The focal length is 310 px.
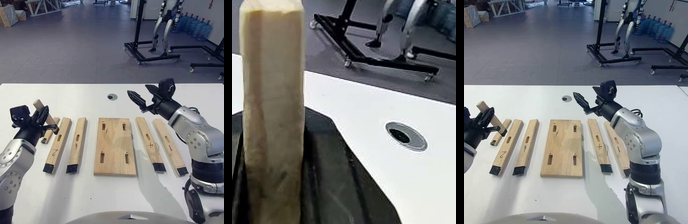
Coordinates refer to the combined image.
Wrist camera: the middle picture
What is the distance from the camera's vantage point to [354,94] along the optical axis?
50.5 centimetres

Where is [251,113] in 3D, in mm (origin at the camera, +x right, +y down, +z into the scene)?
(-19, 0, 62)

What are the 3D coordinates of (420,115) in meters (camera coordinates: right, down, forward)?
(0.118, 0.004, 0.529)

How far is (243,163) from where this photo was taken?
67mm

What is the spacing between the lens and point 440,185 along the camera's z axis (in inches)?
15.56

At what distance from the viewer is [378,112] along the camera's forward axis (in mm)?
486

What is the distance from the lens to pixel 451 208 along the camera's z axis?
1.212ft

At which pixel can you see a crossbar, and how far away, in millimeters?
(272, 92), 62 millimeters

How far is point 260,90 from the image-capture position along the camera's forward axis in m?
0.061

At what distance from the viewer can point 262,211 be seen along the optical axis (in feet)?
0.231

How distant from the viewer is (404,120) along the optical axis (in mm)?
495

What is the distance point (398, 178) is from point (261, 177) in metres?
0.323
